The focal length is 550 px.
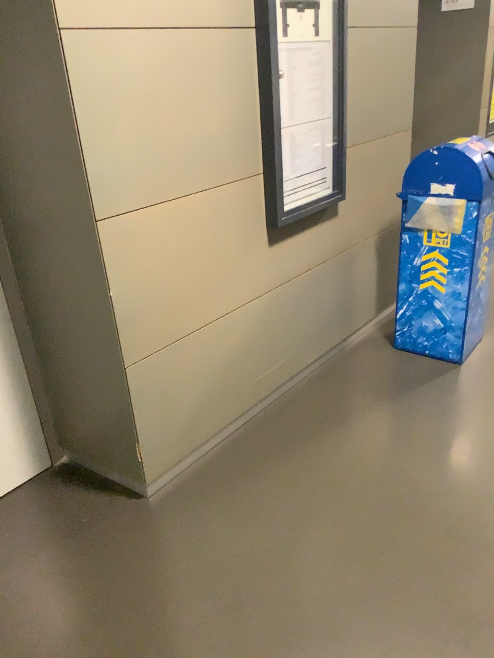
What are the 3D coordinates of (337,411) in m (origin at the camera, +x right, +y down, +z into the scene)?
(0.42, 0.42, 2.54)

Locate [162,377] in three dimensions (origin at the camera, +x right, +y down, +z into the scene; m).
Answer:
(-0.31, 0.21, 2.00)

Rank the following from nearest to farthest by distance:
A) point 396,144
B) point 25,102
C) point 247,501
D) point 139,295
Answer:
point 25,102 < point 139,295 < point 247,501 < point 396,144

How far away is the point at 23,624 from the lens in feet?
5.37

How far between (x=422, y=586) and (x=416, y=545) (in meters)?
0.16

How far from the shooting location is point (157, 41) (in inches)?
64.8

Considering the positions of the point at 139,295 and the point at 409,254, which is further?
the point at 409,254

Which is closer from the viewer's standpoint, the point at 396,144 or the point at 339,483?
the point at 339,483

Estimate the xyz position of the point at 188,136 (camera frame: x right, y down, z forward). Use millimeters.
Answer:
(-195, -624, 1836)

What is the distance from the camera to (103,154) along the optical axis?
1.61 metres

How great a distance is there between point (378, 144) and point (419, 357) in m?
1.15

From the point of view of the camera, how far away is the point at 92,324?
72.4 inches

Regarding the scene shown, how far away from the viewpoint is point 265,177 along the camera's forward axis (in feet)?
7.22

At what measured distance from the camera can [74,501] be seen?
210 centimetres

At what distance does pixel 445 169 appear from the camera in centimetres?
251

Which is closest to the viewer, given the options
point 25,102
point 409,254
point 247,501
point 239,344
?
point 25,102

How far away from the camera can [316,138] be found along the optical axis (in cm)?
237

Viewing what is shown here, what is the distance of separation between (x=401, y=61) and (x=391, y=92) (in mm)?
163

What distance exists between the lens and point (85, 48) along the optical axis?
1480 mm

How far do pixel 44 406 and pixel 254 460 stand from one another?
0.89m

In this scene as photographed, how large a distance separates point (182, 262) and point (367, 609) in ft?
4.13

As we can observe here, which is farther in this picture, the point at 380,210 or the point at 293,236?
the point at 380,210

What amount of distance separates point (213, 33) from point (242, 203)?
596mm
